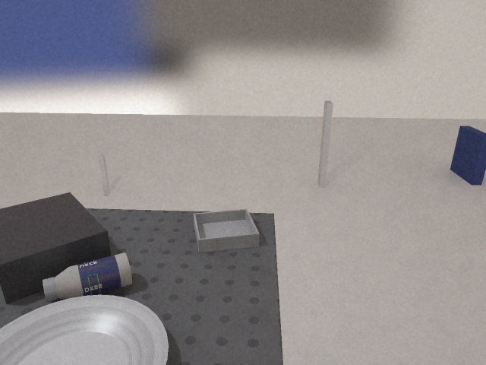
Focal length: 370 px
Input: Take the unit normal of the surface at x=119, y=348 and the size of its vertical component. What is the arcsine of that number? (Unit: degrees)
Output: 89
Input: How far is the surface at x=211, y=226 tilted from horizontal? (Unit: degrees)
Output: 2
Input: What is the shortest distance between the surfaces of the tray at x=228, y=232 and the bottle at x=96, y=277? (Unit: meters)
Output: 0.118
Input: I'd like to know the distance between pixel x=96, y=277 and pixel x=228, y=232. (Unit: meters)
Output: 0.248
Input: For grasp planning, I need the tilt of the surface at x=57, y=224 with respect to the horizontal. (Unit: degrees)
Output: 0
